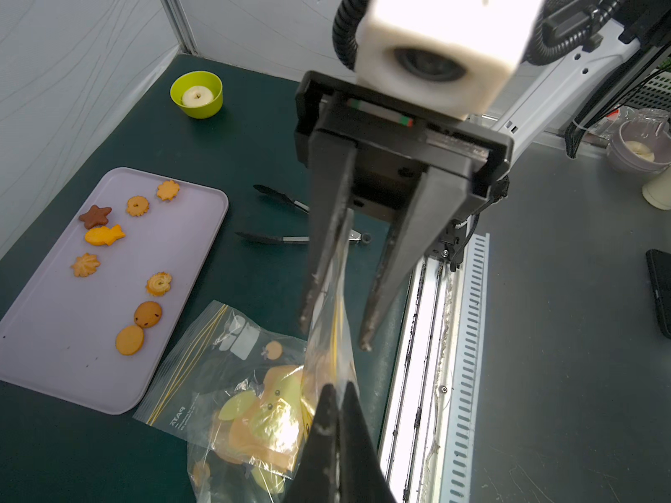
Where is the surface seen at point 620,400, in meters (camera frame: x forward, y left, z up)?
(0.447, -0.447, -0.219)

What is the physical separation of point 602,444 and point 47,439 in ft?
2.642

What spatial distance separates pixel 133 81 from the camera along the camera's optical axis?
0.671 metres

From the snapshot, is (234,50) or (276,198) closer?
(276,198)

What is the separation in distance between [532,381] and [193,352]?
544mm

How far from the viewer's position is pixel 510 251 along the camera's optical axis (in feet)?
1.776

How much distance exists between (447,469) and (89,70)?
0.939m

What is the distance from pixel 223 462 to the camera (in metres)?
0.401

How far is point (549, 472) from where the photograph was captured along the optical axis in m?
0.410

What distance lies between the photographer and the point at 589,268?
1.745 ft

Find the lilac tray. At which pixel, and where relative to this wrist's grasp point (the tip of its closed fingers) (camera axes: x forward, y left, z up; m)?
(47, 326), offset (0.368, 0.470, -0.067)

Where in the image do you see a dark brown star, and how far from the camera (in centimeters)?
(95,216), 52.7 centimeters

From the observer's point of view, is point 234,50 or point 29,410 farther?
point 234,50

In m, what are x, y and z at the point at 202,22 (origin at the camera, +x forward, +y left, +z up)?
(0.709, 0.343, 0.554)

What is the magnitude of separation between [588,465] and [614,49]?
51.2cm

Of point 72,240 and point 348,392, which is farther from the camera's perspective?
point 72,240

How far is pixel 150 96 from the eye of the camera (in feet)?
2.231

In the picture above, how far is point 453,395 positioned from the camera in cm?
44.5

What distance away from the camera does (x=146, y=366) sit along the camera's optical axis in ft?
1.466
